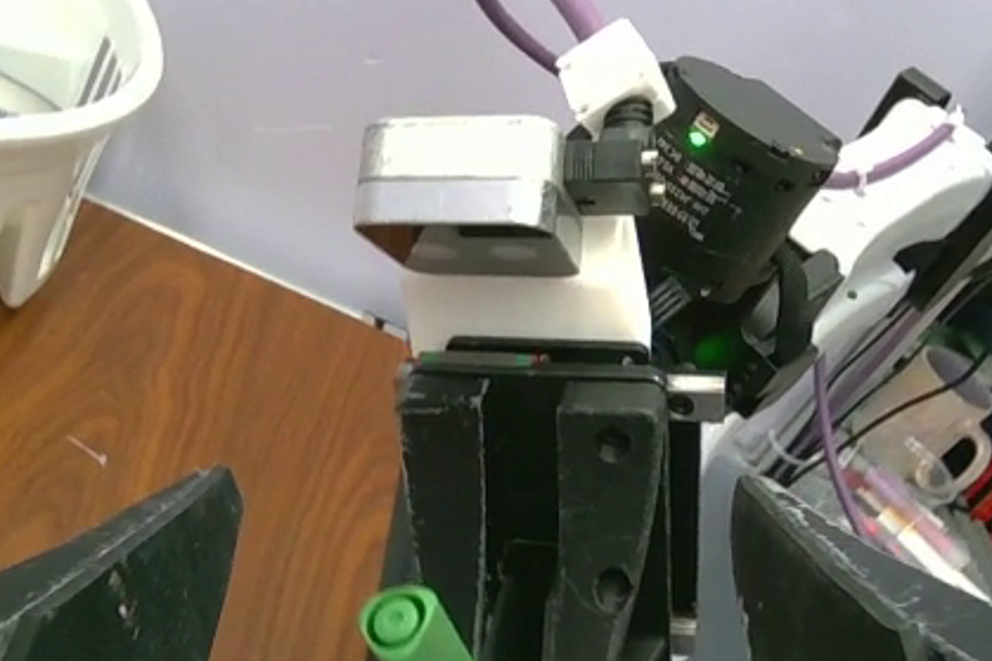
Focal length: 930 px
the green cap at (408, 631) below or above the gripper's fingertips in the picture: below
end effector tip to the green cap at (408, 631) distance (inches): 1.2
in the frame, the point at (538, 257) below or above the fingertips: above
